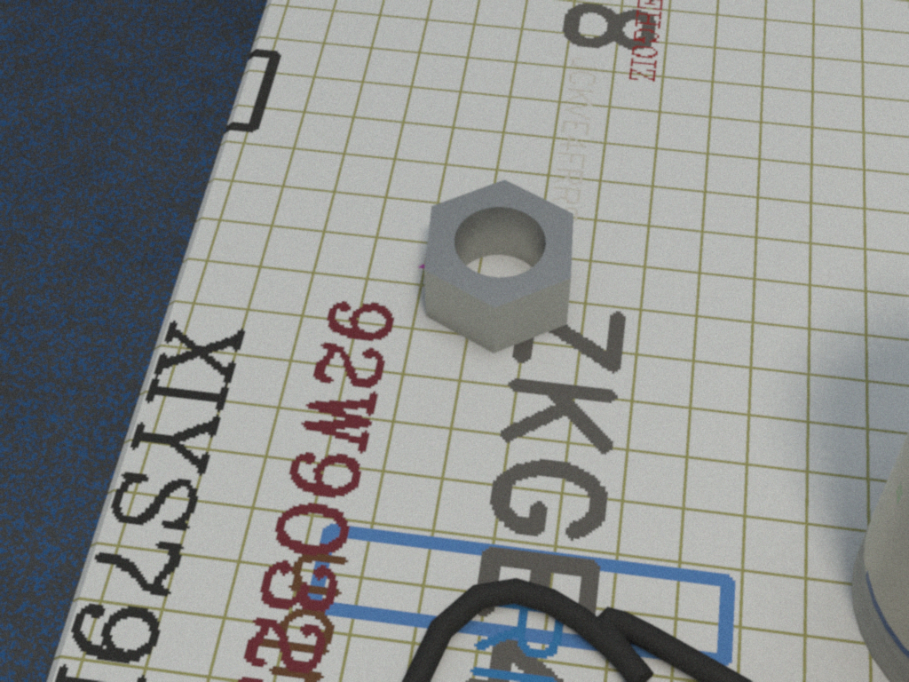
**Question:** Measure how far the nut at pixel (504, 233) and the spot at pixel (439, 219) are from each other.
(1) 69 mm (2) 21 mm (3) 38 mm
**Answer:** 2

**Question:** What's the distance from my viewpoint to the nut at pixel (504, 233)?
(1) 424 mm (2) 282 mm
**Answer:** 1

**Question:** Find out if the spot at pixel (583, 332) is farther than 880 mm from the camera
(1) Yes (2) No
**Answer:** 2

